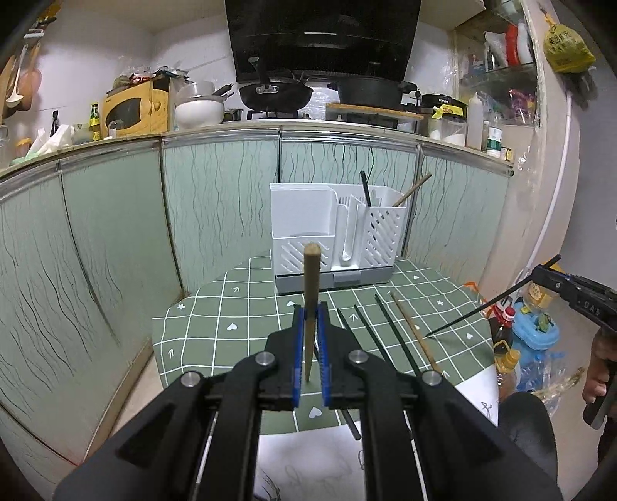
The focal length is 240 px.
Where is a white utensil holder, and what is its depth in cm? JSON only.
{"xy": [335, 231], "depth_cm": 40.2}
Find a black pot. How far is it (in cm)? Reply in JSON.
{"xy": [368, 92], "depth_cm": 76.4}
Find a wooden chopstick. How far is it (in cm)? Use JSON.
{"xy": [310, 292], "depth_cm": 11.3}
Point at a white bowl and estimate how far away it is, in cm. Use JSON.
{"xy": [199, 110], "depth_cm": 62.4}
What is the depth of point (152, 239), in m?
0.727
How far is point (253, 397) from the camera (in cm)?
6.1
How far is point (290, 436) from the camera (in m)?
0.199
